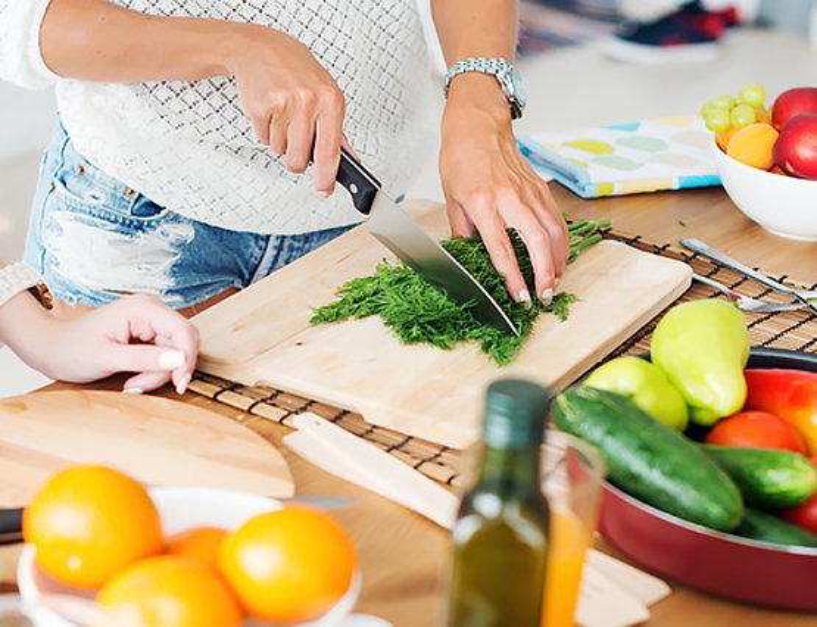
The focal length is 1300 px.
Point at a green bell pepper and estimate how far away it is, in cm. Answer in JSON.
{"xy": [704, 356], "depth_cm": 94.1}
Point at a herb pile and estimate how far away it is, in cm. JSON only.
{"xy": [446, 315], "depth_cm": 115.1}
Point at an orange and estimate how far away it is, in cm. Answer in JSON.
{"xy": [90, 524], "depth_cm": 73.3}
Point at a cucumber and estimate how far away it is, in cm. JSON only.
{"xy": [651, 458], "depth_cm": 84.5}
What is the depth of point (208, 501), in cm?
79.5
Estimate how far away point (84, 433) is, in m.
1.009
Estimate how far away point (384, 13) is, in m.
1.408
